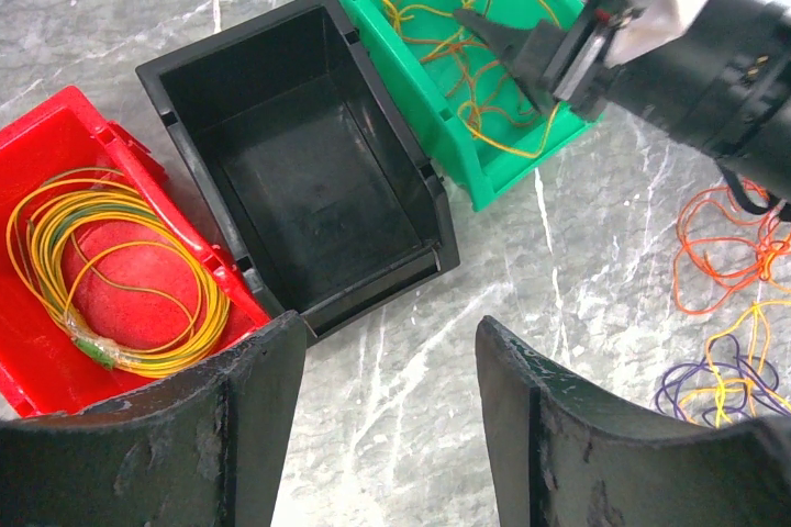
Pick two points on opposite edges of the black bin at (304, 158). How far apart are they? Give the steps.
Actual size ≈ 18.2 cm
Edges: (235, 27), (380, 303)
Size in pixels = sqrt((380 - 235)^2 + (303 - 27)^2) = 312 px
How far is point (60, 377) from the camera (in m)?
0.266
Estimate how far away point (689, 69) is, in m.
0.182
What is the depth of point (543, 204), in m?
0.360
